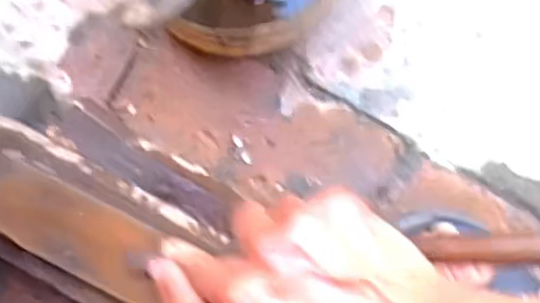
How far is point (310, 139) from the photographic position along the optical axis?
558mm

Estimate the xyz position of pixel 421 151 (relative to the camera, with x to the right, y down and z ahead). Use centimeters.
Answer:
(12.0, 0.0, 56.4)

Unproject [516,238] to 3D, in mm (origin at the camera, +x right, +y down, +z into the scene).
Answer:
(192, 69, 562)

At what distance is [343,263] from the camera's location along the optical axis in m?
0.325

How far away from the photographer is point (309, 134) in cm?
55.8

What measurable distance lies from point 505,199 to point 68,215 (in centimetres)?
34.2

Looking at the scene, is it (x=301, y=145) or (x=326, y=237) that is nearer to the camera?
(x=326, y=237)

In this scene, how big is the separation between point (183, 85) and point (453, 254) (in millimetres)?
247

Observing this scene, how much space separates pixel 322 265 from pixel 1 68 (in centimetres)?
26.9

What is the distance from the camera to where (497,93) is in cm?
56.1

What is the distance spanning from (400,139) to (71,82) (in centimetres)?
27.0

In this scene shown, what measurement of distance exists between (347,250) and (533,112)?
0.982 ft

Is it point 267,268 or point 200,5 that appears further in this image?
point 200,5

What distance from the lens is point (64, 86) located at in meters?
0.551

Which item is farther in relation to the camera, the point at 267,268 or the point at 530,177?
the point at 530,177

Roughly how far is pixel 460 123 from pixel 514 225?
91 mm

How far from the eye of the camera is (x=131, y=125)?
21.81 inches

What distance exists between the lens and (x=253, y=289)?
12.74 inches

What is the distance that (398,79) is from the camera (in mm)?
558

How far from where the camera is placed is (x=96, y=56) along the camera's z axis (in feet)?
1.814

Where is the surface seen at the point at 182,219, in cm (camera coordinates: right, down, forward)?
(-6.2, 4.8, 47.8)
